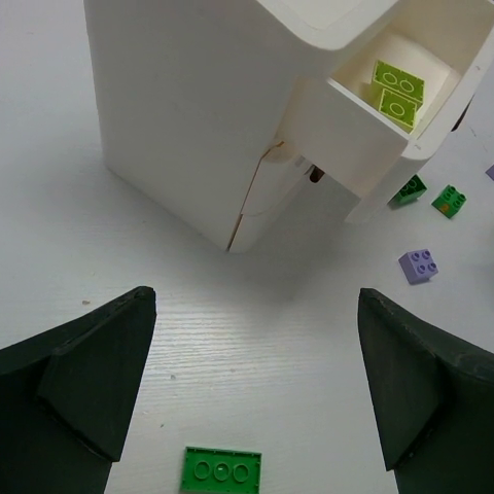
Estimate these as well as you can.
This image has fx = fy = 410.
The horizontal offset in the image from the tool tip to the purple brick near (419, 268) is 177 mm right.
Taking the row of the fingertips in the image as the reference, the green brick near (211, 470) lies below it.
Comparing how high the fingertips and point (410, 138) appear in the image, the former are lower.
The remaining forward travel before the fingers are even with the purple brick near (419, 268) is 198 mm.
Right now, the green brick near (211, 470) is 244 mm from the gripper tips.
